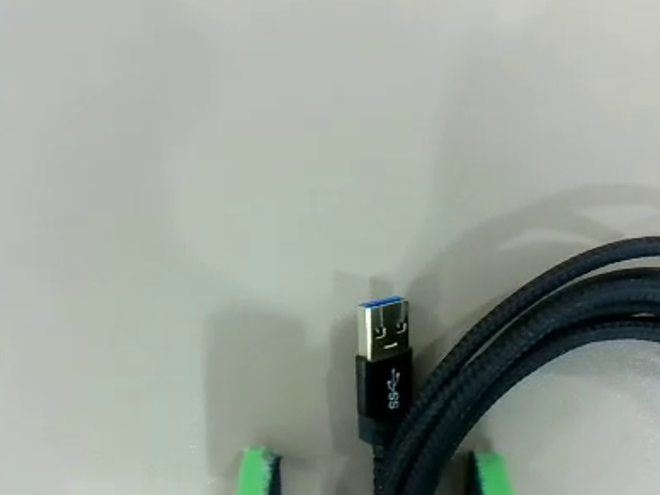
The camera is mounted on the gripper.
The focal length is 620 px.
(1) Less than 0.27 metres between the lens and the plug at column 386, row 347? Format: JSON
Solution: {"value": true}
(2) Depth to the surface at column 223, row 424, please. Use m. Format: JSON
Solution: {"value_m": 0.151}
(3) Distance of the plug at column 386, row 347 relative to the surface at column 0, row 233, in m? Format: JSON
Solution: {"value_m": 0.104}
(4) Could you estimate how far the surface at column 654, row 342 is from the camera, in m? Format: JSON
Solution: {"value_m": 0.127}
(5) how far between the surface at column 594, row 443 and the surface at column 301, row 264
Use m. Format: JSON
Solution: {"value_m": 0.089}
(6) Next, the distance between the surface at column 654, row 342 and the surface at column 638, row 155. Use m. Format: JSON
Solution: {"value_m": 0.044}
